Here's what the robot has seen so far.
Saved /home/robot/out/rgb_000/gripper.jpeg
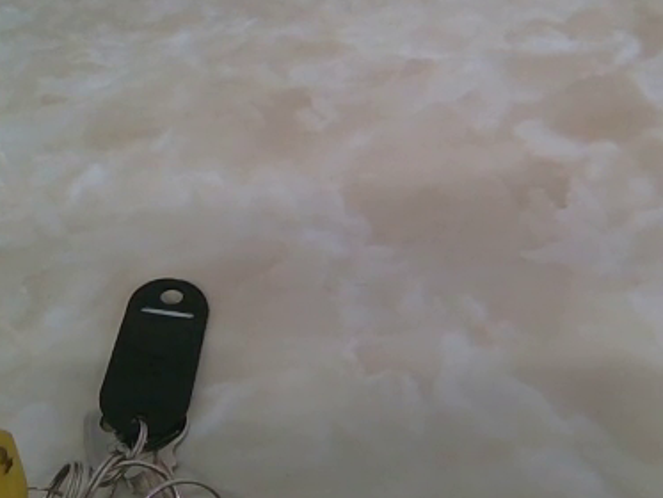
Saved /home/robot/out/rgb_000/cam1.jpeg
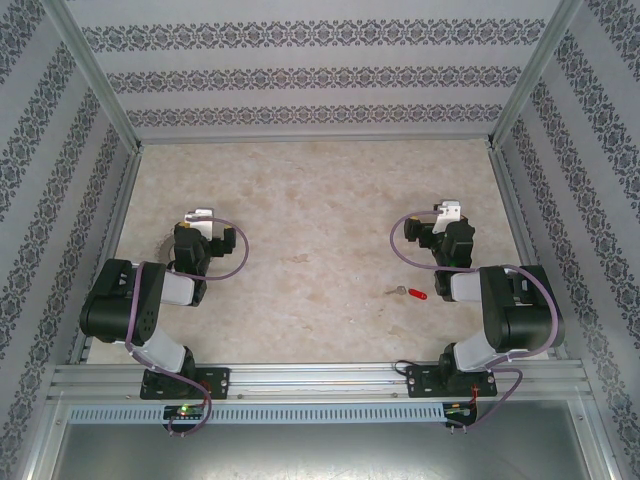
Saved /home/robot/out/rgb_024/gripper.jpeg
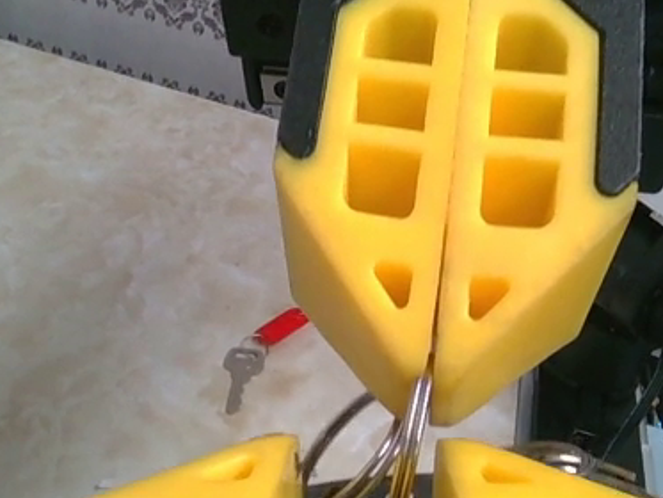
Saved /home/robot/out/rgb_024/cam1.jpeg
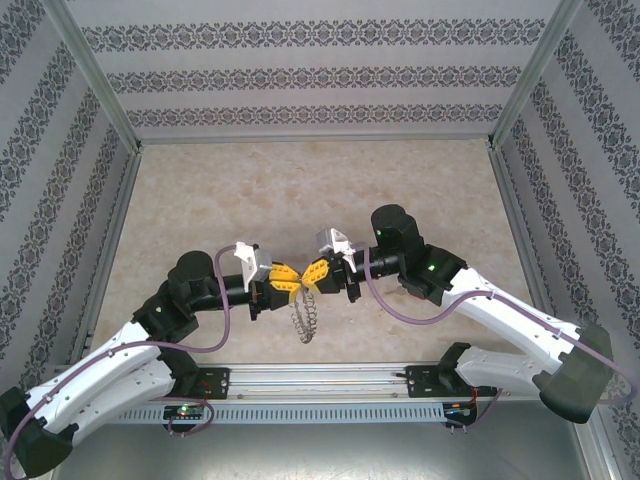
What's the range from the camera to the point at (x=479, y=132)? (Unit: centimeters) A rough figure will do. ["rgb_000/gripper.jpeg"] 24 cm.
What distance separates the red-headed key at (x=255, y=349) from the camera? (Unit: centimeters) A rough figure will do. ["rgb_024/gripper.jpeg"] The depth is 47 cm.
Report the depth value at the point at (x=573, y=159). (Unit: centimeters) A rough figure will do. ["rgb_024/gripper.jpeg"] The depth is 9 cm.
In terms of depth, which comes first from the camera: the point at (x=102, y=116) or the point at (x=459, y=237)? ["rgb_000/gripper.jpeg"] Closer: the point at (x=459, y=237)
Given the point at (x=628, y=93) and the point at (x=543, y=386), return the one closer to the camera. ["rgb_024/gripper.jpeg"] Closer: the point at (x=628, y=93)
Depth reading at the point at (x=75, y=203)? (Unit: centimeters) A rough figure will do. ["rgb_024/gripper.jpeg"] About 57 cm.
